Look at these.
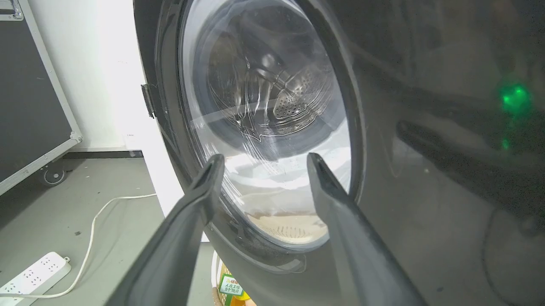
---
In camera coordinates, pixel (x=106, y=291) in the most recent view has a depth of 527 mm.
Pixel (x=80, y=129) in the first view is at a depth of 1008 mm.
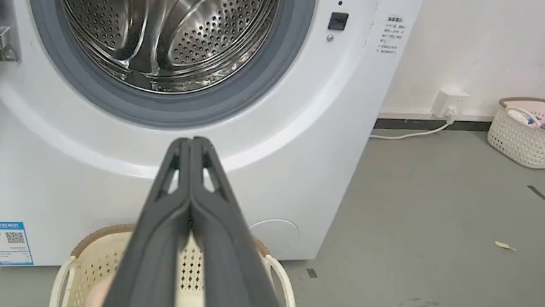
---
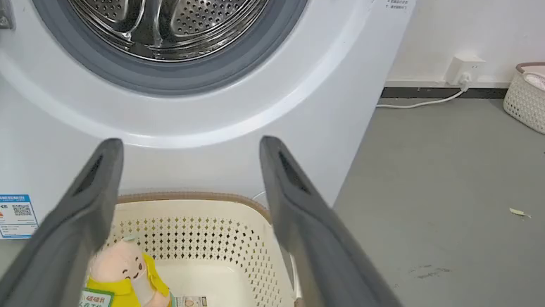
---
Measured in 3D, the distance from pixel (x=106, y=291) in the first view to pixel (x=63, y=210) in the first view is 470 mm.
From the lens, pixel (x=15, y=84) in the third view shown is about 369 mm away.
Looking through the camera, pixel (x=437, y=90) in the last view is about 1262 mm away.
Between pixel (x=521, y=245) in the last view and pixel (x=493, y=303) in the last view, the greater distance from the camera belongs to pixel (x=521, y=245) in the last view.
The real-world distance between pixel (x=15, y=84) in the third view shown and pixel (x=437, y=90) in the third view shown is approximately 1246 mm.
